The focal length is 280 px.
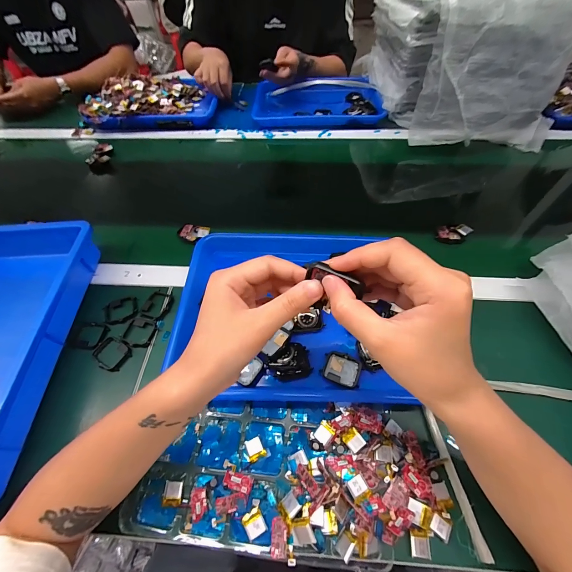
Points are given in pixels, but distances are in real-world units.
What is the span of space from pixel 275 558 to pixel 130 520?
0.148 meters

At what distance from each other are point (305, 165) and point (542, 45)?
624 millimetres

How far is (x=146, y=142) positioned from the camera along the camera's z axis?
2.278ft

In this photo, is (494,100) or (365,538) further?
(494,100)

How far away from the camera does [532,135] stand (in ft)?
1.933

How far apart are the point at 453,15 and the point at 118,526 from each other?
34.37 inches

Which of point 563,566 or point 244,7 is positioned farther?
point 244,7

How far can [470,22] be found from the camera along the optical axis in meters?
0.495

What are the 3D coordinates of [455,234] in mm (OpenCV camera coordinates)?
(283, -86, 470)

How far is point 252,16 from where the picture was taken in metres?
0.878

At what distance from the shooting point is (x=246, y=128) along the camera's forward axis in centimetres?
69.8

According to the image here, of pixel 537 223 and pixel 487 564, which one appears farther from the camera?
pixel 537 223

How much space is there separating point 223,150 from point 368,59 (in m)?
0.466

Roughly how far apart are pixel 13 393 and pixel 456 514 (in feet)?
1.570

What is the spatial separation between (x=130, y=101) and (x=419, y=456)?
929 mm

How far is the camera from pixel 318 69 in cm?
78.6

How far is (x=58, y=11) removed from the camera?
2.720 ft

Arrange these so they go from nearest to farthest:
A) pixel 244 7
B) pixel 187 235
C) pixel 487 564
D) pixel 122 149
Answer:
pixel 487 564 → pixel 187 235 → pixel 122 149 → pixel 244 7

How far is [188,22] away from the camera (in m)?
0.811

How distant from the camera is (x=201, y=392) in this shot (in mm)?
199

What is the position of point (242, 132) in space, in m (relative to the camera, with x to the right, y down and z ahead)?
(-0.105, -0.374, 0.685)

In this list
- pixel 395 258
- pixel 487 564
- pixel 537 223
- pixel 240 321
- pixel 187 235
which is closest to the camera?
pixel 395 258

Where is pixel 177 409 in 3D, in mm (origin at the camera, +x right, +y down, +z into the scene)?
(-79, 90, 205)
